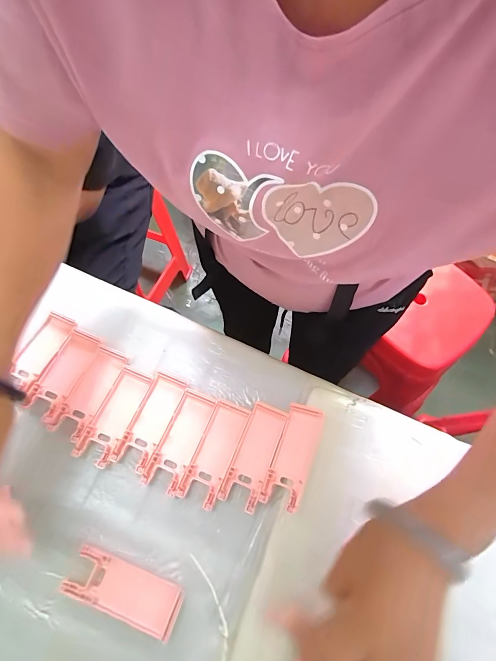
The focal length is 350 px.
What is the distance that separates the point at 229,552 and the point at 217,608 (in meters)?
0.044

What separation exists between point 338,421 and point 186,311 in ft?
3.239

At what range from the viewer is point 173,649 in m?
0.302

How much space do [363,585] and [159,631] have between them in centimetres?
18.6

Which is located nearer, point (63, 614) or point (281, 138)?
point (281, 138)

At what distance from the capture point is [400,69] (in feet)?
0.545

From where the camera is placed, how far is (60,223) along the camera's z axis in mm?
316

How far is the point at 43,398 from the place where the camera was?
0.385m

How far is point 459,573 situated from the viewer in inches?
9.06

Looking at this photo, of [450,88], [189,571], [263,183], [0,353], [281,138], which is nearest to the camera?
[450,88]

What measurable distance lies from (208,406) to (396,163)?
292 millimetres

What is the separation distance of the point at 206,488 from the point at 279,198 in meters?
0.284

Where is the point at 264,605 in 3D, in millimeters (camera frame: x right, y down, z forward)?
(14, 243, 306)

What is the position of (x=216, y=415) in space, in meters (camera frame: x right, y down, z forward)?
(-0.035, 0.094, 0.384)

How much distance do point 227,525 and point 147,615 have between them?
0.096 meters

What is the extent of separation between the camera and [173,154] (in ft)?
0.773

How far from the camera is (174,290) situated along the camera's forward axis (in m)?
1.316

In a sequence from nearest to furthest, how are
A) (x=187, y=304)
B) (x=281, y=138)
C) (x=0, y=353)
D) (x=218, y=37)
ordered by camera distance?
(x=218, y=37)
(x=281, y=138)
(x=0, y=353)
(x=187, y=304)

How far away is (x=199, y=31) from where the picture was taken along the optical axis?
181mm

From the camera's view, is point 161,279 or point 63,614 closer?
point 63,614

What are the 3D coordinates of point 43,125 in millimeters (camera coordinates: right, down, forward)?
(-151, -152, 257)

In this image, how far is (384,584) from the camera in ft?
0.728
